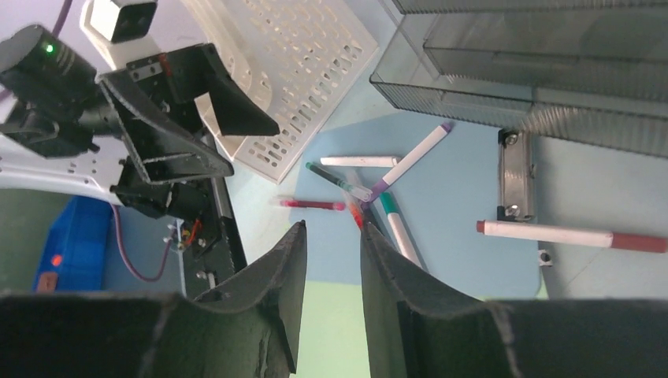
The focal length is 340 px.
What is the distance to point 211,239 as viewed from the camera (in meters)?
0.574

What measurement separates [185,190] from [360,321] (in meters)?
0.400

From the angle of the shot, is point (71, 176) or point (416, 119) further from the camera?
point (71, 176)

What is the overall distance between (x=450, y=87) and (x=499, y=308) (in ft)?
1.280

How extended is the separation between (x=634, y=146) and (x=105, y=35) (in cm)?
41.4

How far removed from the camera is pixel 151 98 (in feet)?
1.074

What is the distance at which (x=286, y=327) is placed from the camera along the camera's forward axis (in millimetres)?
83

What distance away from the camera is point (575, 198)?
0.277 meters

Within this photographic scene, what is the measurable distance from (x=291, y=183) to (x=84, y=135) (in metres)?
0.257

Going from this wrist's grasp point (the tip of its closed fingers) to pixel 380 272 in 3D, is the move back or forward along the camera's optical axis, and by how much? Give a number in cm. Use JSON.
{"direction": "back", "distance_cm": 6.0}

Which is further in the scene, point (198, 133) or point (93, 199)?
point (93, 199)

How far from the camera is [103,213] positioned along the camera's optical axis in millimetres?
902

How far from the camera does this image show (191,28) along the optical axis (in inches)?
27.77

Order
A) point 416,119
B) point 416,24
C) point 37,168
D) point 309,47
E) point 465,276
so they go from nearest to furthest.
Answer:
point 465,276, point 416,24, point 416,119, point 309,47, point 37,168

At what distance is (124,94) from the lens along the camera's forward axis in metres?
0.271

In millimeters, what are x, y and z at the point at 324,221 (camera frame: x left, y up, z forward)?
(15, -42, 436)

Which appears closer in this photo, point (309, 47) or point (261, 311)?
point (261, 311)

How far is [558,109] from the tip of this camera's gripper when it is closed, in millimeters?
170

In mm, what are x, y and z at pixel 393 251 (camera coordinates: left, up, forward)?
(-18, -20, 107)

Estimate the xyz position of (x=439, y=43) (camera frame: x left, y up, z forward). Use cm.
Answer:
(-9.9, 14.1, 32.8)

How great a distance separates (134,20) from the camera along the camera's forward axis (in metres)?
0.296

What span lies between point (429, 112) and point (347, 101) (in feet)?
0.645

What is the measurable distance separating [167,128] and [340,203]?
0.711ft

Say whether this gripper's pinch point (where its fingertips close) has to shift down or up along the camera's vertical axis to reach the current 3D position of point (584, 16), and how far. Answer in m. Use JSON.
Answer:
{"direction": "up", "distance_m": 0.134}

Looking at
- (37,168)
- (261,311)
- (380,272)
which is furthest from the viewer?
(37,168)

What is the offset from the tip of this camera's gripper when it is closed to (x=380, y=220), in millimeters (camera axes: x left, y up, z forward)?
(-51, -18, 229)

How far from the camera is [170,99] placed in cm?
34.3
